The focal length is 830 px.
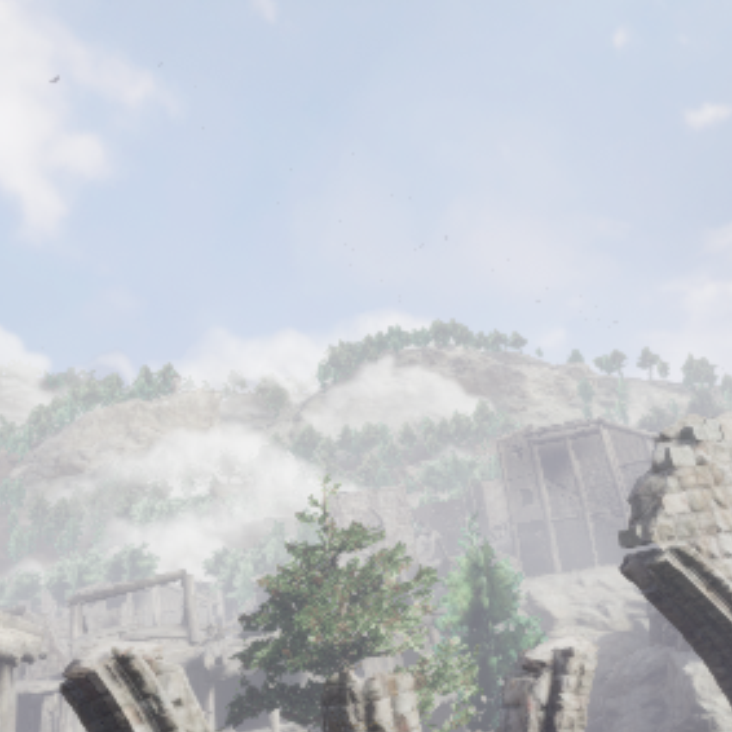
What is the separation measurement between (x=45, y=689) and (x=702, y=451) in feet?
96.8

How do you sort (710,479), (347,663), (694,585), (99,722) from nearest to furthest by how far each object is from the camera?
(99,722)
(694,585)
(710,479)
(347,663)

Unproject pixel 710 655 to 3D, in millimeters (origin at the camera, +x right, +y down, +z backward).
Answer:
(4377, 3552, -11002)

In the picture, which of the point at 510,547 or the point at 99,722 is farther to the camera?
the point at 510,547

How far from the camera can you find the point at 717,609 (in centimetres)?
1078

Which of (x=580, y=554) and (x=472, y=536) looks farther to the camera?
(x=580, y=554)

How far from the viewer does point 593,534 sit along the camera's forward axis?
179ft

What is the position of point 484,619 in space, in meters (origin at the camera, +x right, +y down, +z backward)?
(3.66, 7.34, -26.24)

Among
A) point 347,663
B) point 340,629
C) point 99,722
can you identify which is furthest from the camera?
point 347,663

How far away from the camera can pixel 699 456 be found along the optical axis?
11.6 metres

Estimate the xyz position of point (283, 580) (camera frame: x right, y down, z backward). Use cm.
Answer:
(-153, 396, -1685)

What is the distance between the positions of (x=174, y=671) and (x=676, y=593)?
6.24m

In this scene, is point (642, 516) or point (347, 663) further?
point (347, 663)

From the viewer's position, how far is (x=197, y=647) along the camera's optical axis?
35210mm

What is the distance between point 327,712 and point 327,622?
6.92m

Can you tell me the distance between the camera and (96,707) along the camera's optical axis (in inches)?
329

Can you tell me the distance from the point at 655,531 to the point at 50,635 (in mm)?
44257

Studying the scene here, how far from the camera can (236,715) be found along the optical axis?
17.2 metres

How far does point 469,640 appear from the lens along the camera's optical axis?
25896 millimetres

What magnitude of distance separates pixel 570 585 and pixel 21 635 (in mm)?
34568

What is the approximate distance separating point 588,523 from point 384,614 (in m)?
39.2

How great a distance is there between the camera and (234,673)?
33.1 m

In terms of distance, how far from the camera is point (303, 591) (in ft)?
55.0
